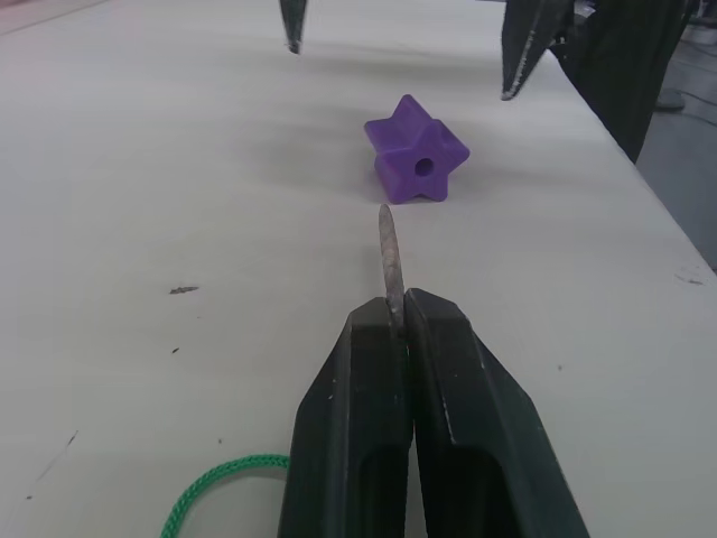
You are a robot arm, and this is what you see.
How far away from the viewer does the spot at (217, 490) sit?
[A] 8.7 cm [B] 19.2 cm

A

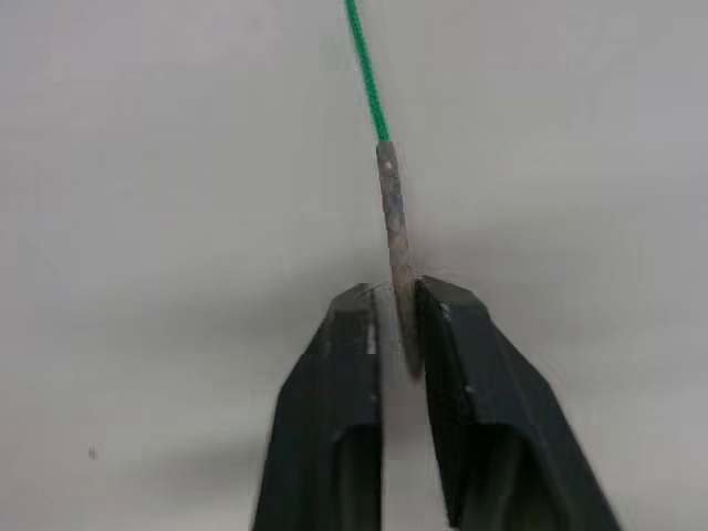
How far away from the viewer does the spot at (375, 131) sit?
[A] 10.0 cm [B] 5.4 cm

A

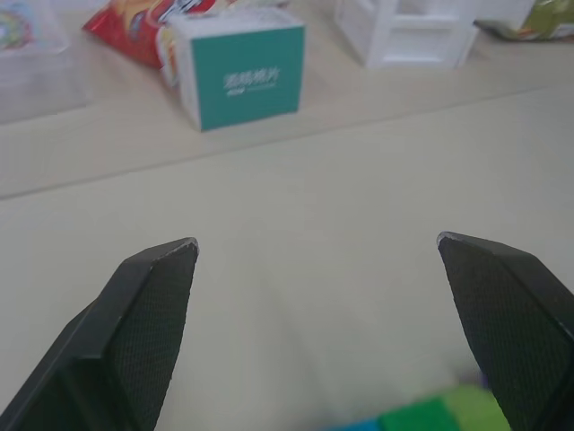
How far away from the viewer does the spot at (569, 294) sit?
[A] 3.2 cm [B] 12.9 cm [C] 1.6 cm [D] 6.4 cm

D

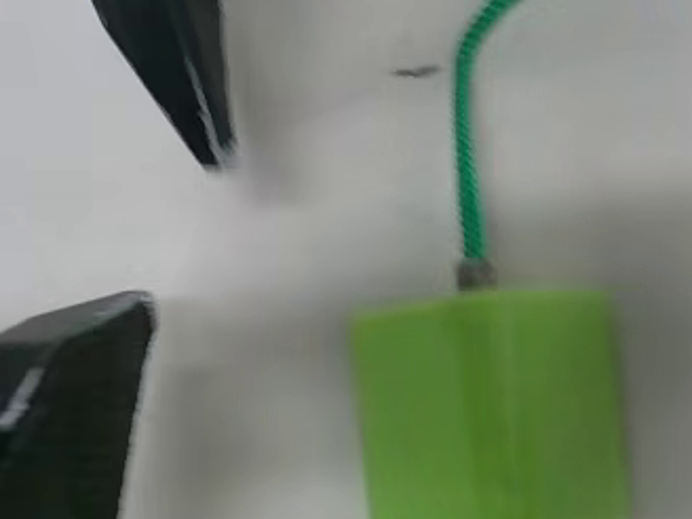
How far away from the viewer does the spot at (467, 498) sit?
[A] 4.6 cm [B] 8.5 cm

B

